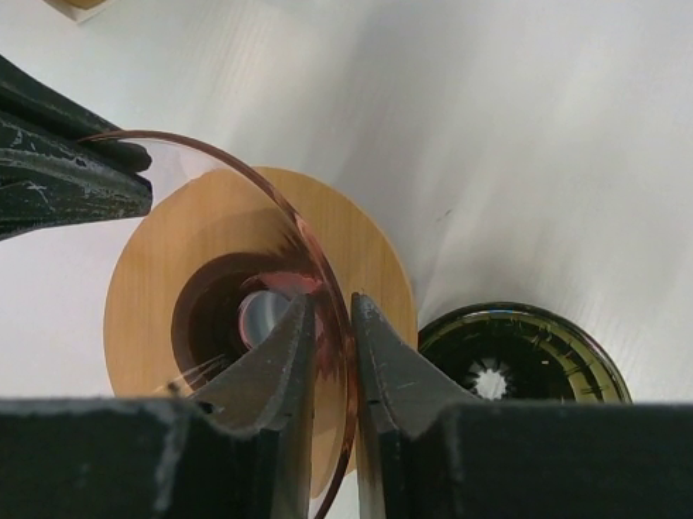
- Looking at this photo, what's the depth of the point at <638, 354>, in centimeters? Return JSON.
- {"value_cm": 30}
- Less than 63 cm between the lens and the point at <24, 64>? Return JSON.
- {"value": true}
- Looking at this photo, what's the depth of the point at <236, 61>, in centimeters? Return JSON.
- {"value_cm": 35}
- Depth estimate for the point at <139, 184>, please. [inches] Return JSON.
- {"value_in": 6}
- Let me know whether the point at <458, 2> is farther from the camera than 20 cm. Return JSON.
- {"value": true}
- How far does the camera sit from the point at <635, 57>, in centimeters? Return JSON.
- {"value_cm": 31}
